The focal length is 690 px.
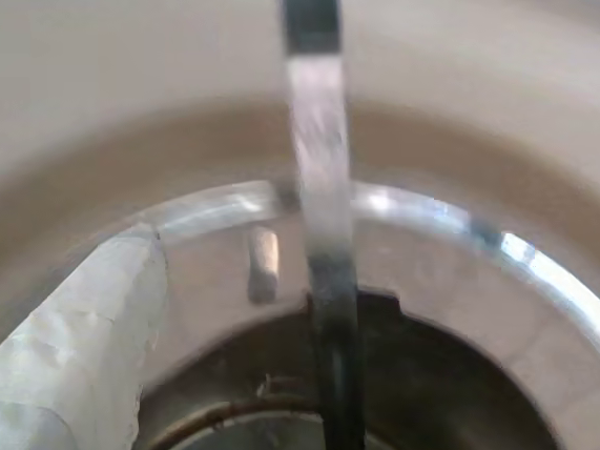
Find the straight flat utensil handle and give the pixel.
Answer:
(315,127)

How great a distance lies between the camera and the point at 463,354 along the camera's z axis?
0.22 metres

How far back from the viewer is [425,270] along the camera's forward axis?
234mm

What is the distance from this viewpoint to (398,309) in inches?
8.85

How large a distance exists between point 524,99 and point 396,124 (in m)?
0.06

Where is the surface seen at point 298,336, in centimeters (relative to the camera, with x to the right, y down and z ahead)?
(0.0, 3.6, 21.7)

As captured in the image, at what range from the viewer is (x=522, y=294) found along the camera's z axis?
23.4 cm

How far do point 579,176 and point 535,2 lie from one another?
3.09 inches

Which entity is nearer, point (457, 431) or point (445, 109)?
point (457, 431)

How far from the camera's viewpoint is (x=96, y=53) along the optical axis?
0.891 feet

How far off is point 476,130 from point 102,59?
14.7 cm

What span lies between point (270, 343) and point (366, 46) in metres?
0.14

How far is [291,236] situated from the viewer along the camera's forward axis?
23.6 centimetres

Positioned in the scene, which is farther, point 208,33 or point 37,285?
point 208,33

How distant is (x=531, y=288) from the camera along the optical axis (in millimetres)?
236

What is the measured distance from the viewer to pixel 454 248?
24.0 centimetres

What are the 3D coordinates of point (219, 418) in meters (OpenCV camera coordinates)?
(-0.024, 0.058, 0.204)

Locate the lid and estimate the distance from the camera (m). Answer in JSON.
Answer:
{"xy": [493, 302], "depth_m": 0.231}
